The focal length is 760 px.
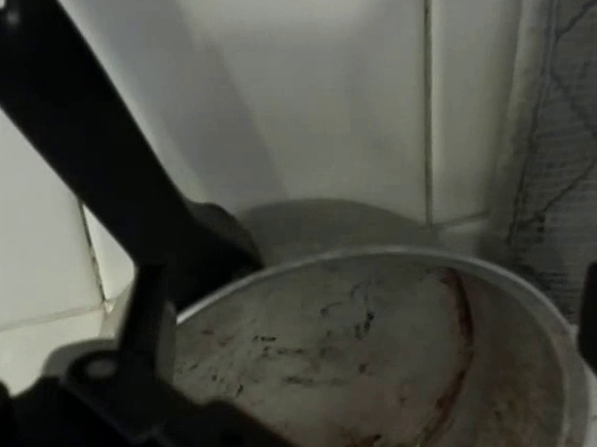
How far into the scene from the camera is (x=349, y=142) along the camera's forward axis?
23.9cm

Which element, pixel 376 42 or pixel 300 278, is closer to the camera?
pixel 376 42

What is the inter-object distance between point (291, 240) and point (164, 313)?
11.1 cm

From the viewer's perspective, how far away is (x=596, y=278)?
0.158 metres

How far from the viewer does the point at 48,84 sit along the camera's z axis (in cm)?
15.1

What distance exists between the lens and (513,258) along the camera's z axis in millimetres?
271

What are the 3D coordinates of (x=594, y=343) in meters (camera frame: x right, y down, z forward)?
(0.059, 0.024, 0.160)

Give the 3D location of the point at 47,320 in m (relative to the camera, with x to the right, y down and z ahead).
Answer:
(-0.080, 0.031, 0.237)

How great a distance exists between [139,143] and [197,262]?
0.035 metres

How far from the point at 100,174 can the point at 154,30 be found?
58 mm

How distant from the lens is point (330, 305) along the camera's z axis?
0.843 feet

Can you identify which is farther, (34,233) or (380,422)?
(380,422)

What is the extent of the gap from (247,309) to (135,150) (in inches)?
3.78

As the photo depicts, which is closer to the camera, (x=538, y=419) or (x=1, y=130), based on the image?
(x=1, y=130)

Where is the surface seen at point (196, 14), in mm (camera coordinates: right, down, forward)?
(-28, -57, 205)

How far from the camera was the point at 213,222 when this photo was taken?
19.0 centimetres

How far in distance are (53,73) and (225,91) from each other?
7.5 cm

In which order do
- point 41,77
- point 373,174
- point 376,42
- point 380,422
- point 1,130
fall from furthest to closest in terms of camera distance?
point 380,422, point 373,174, point 376,42, point 1,130, point 41,77

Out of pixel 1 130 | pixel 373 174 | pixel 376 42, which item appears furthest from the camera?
pixel 373 174

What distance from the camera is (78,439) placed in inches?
4.34

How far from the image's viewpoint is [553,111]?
244mm

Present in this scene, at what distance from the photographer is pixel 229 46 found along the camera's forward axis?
0.696 ft

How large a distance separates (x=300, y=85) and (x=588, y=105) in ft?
0.306
